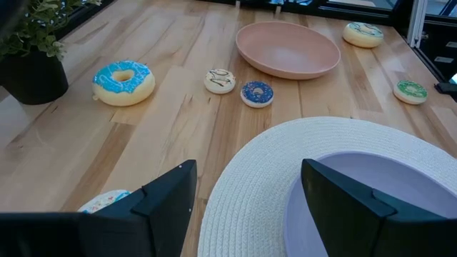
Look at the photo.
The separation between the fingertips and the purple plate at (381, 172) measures 8.6 in.
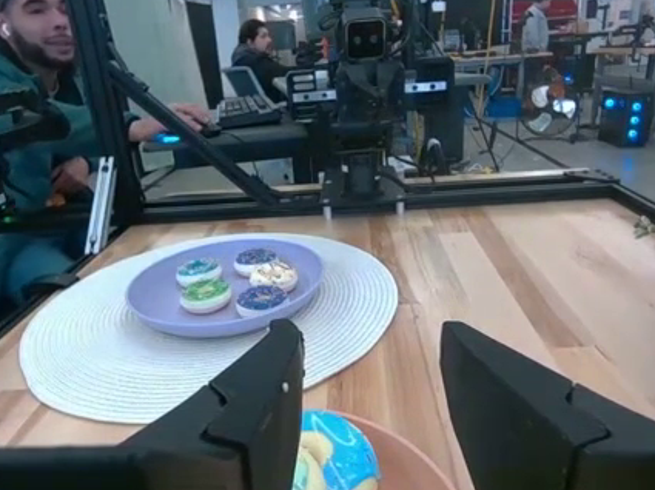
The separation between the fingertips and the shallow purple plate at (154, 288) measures 17.4 in.
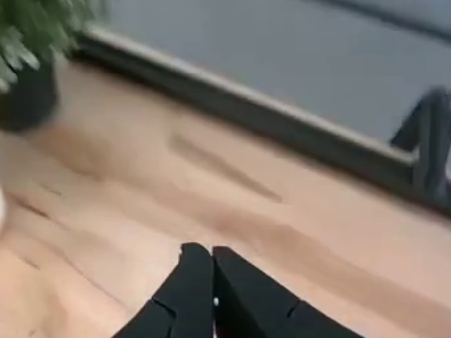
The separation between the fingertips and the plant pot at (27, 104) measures 10.7 in.
